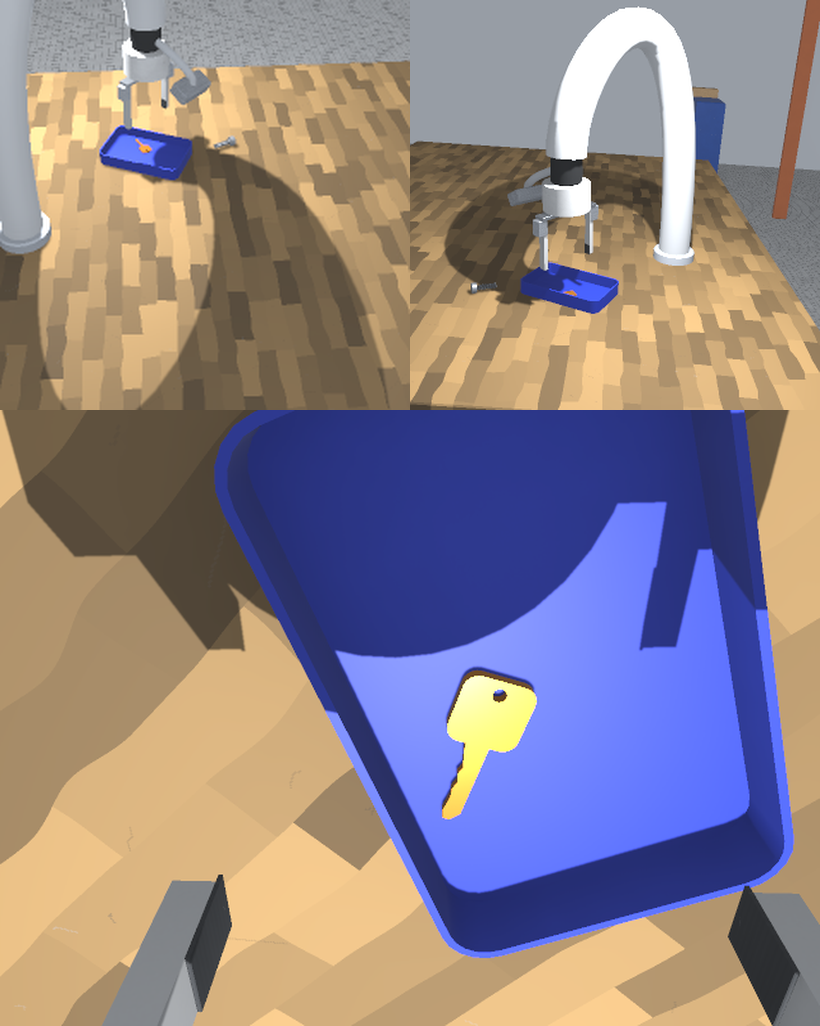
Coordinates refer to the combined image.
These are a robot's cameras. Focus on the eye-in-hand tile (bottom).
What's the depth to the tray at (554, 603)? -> About 169 mm.
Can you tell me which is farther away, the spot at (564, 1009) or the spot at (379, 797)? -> That would be the spot at (564, 1009).
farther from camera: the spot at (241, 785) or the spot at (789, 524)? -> The farther one is the spot at (241, 785).
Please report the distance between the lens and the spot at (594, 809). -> Depth: 203 mm.
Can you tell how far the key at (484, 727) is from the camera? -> 183 mm.
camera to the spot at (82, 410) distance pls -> Around 148 mm.
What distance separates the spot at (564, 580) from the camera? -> I'd estimate 166 mm.
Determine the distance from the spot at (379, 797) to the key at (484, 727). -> It's about 35 mm.
